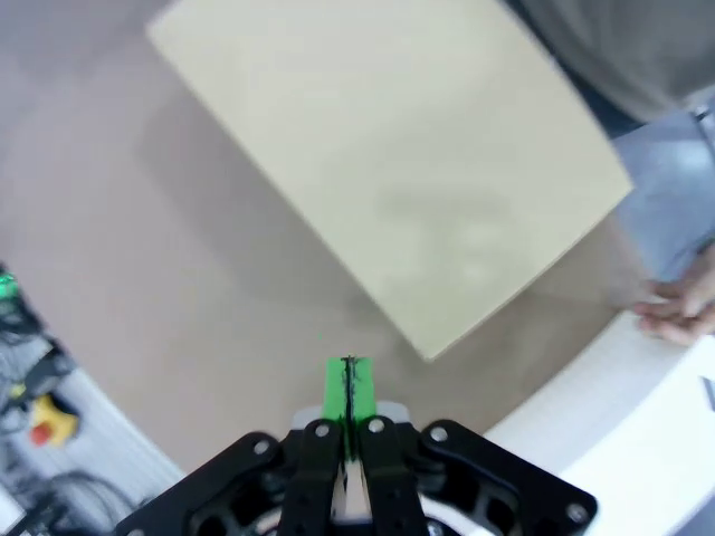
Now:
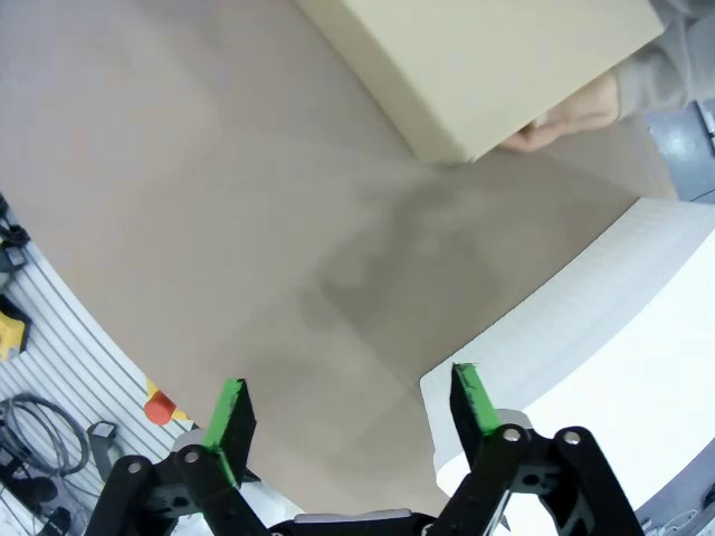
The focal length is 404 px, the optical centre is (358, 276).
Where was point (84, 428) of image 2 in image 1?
[136, 501]
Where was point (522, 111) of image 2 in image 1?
[478, 306]
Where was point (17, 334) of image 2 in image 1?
[70, 426]
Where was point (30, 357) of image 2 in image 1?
[83, 444]
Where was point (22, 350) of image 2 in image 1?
[76, 438]
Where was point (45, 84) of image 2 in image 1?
[71, 238]
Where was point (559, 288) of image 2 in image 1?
[536, 406]
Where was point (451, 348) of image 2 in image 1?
hidden
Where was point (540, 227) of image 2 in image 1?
[520, 352]
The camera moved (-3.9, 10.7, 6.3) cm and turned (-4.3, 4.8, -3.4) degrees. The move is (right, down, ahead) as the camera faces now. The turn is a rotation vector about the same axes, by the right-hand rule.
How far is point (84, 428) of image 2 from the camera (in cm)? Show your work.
In image 1: (136, 501)
Lens distortion: too large to triangulate
Estimated depth ≈ 55.0 cm
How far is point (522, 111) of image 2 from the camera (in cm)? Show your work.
In image 1: (478, 306)
Lens distortion: too large to triangulate
Estimated depth ≈ 21.6 cm
